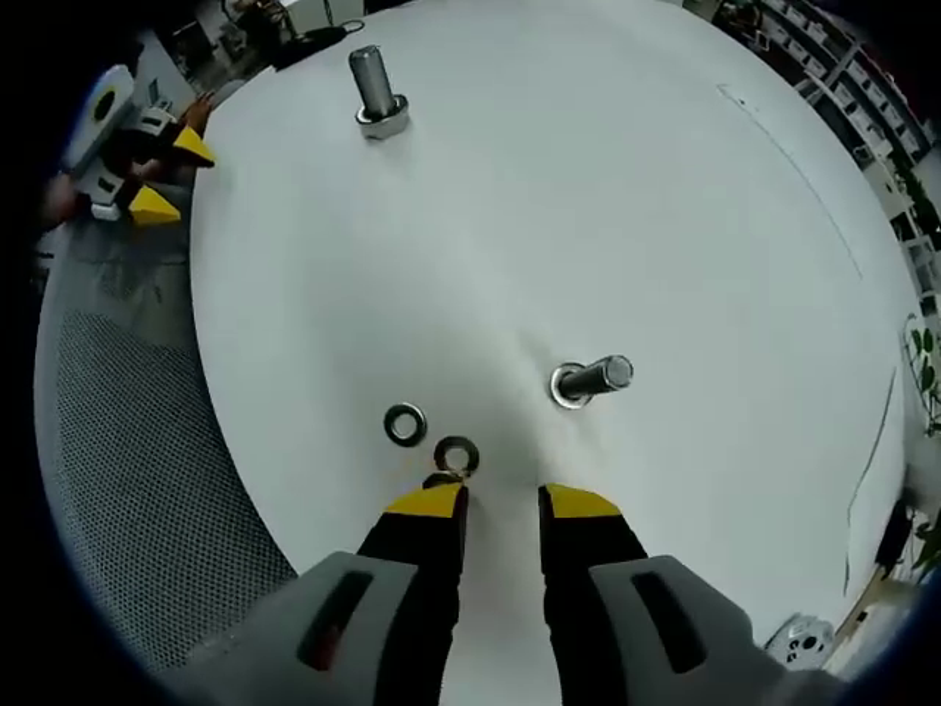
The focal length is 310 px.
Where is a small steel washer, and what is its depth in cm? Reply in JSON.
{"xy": [400, 411], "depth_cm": 13.5}
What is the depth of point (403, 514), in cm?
7.8
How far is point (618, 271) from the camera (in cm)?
14.5
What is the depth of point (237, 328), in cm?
14.5
